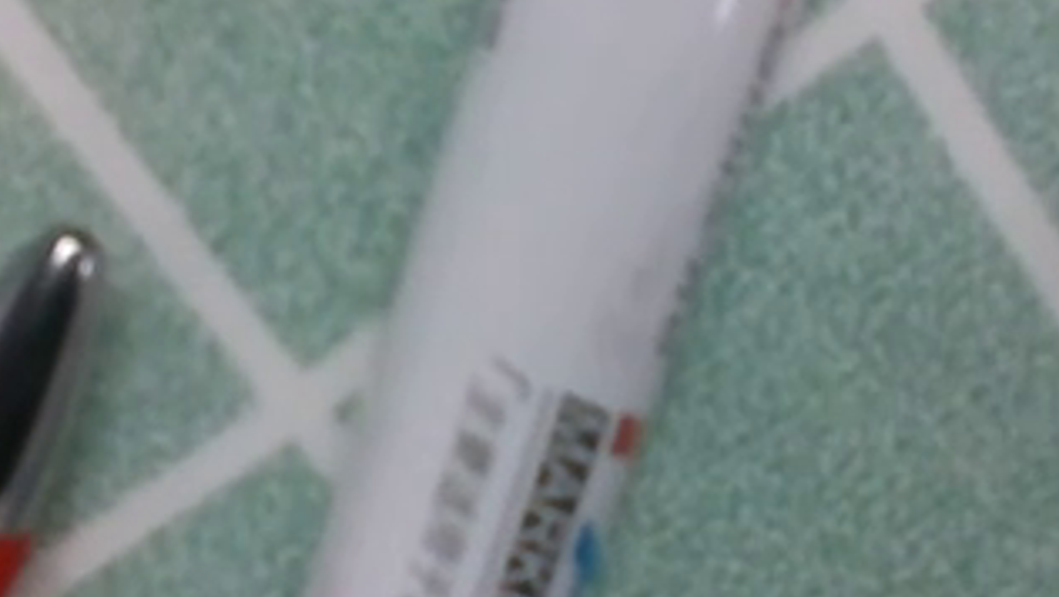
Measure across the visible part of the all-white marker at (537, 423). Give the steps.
True span ≈ 1.5 cm
Opposite edges: (374, 368), (634, 456)
Span in the image = √((634 − 374)² + (456 − 368)²) = 274 px
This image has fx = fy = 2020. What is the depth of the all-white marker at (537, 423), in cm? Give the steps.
Distance from the camera = focal length × true span ÷ span in the image = 2020 × 1.5 ÷ 274 = 11.1 cm
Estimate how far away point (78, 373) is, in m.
0.108
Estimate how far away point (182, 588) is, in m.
0.115
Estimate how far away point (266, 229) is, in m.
0.108
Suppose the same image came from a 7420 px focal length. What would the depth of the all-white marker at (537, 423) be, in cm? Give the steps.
Distance from the camera = focal length × true span ÷ span in the image = 7420 × 1.5 ÷ 274 = 40.6 cm
